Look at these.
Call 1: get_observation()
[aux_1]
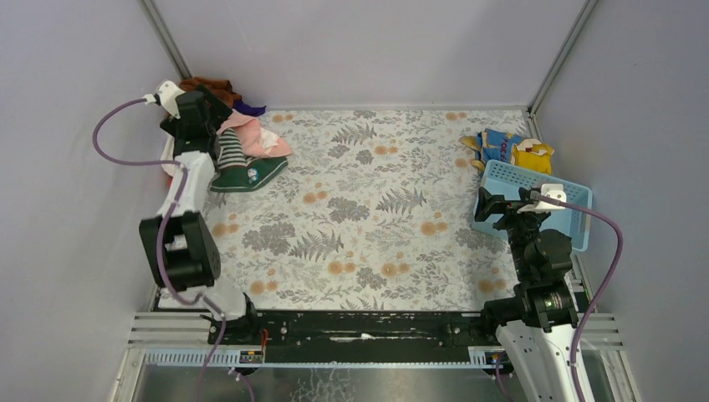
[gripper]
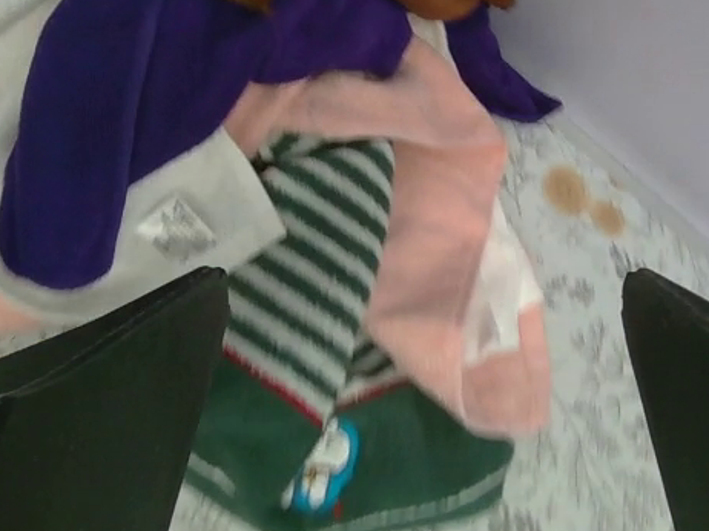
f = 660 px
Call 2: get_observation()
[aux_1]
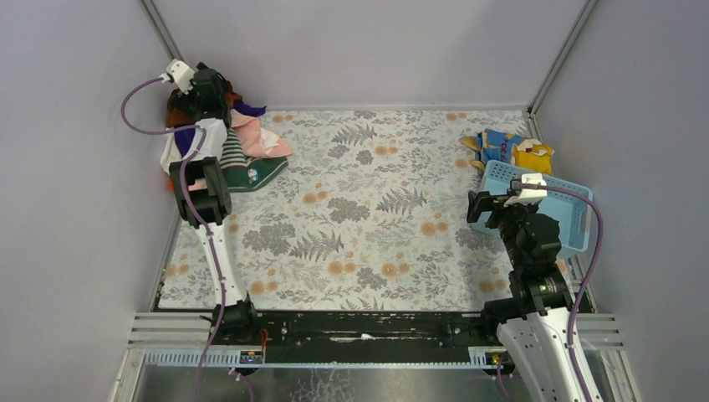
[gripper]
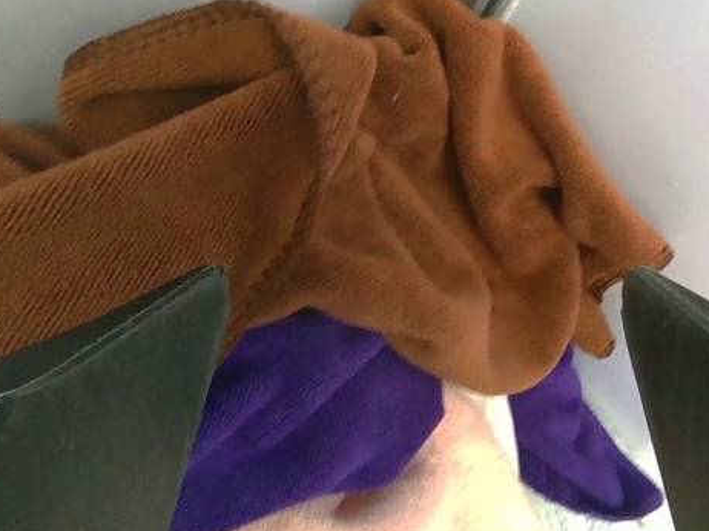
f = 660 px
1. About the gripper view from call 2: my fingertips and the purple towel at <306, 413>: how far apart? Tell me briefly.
About 71mm straight-line.
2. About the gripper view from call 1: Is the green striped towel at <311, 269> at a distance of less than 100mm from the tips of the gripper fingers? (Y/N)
N
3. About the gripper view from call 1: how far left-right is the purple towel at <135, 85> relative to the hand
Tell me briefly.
118mm to the left, more or less.
